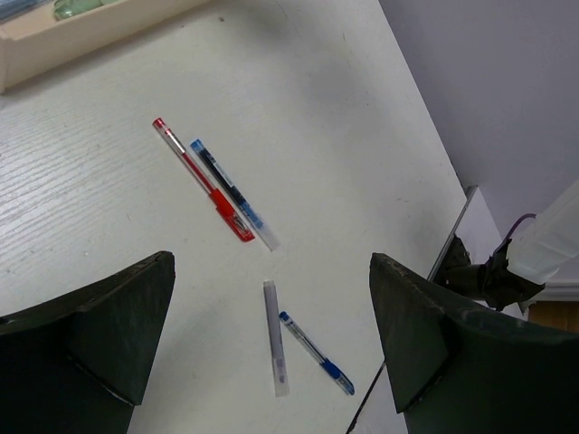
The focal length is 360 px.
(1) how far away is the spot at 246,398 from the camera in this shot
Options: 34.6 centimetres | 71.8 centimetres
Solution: 34.6 centimetres
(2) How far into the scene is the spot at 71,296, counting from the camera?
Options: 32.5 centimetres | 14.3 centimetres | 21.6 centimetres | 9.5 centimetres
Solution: 9.5 centimetres
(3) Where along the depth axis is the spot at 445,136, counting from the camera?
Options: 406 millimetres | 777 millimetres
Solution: 777 millimetres
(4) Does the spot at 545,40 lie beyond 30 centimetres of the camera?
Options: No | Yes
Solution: Yes
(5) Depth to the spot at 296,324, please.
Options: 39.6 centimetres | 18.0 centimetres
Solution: 39.6 centimetres
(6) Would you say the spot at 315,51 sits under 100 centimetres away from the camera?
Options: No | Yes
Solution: Yes
